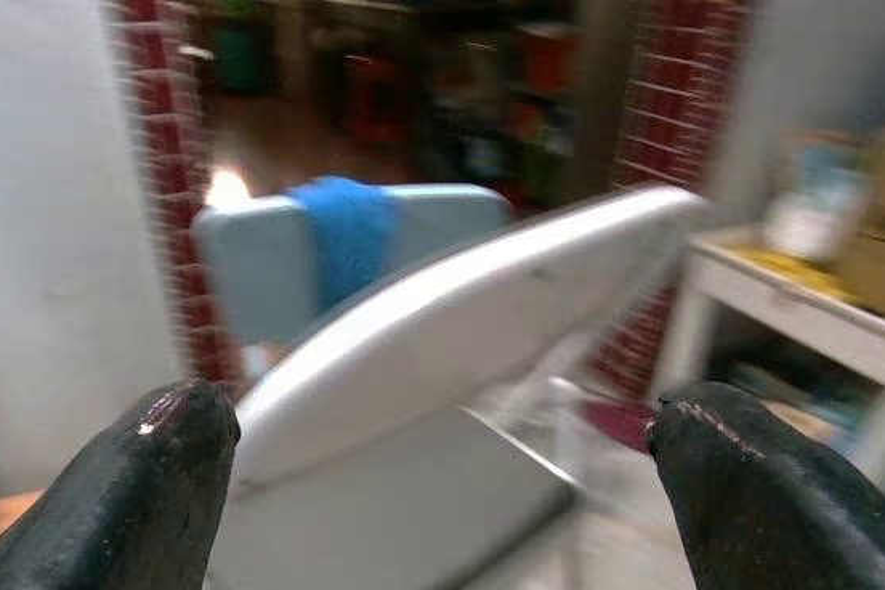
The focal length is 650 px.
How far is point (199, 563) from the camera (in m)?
0.088
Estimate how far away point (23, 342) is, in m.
0.909
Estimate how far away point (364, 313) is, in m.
0.305
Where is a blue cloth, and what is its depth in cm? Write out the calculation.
Location: (353, 215)
Edges: (316, 246), (396, 224)
Size in the image = √((396 − 316)² + (246 − 224)²) = 83 px
Actual size ≈ 10.2 cm
Depth = focal length × actual size / size in the image = 650 × 10.2 / 83 = 79.9 cm
